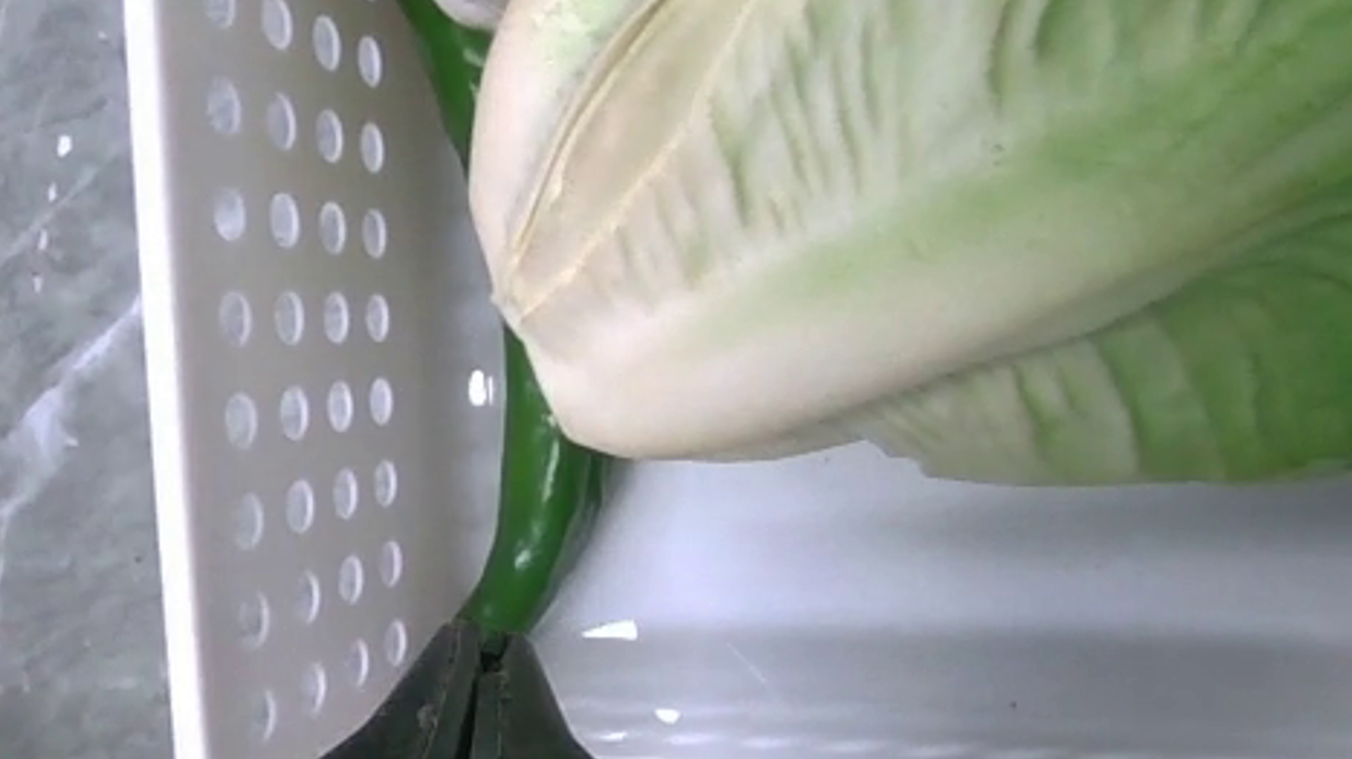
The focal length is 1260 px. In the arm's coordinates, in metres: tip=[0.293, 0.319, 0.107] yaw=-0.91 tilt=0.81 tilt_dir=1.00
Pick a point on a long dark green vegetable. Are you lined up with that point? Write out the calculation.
Long dark green vegetable: at (554, 476)
Where the gripper would land if lowered straight down: (659, 544)
Gap right in the image ≈ -0.018 m
Gap up in the image ≈ 0.013 m
Image right, in the arm's axes = (cos(yaw), sin(yaw)) = (cos(-0.91), sin(-0.91)) = (0.614, -0.790)
Image up, in the arm's axes = (-sin(yaw), cos(yaw)) = (0.790, 0.614)
Move = gap right × image right + gap up × image up = -0.018 × (0.614, -0.790) + 0.013 × (0.790, 0.614) = (-0.001, 0.022) m
Target = tip + move = (0.293, 0.319) + (-0.001, 0.022) = (0.292, 0.341) m
Length of the move = √((-0.001)² + 0.022²) = 0.022 m
Lined up (within 0.02 m)? 0.022 ≥ 0.02, so no
